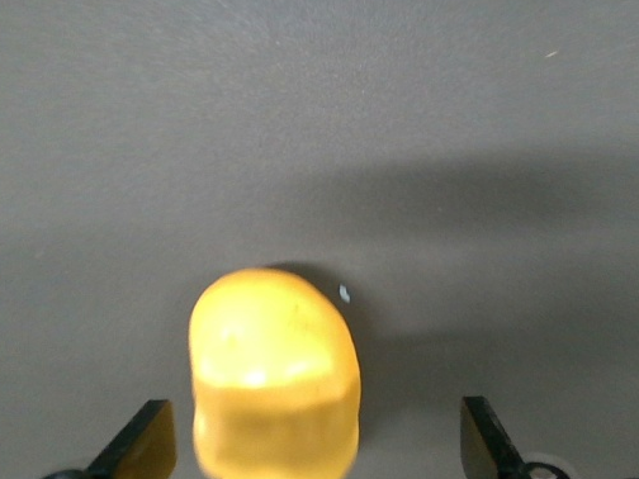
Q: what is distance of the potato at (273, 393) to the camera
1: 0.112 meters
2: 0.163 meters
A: 2
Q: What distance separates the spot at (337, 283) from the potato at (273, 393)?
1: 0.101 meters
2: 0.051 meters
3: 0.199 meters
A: 2
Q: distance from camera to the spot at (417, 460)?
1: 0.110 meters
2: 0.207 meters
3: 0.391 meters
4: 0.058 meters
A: 2
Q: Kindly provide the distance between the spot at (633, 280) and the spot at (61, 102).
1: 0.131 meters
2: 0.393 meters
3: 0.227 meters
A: 3
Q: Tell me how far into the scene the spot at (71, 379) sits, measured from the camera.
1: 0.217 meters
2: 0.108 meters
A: 1
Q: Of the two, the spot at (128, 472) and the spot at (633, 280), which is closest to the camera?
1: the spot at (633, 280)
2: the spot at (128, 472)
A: 2
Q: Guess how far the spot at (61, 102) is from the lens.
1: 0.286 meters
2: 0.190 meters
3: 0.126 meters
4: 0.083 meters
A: 2
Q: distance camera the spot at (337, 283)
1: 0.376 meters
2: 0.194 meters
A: 2
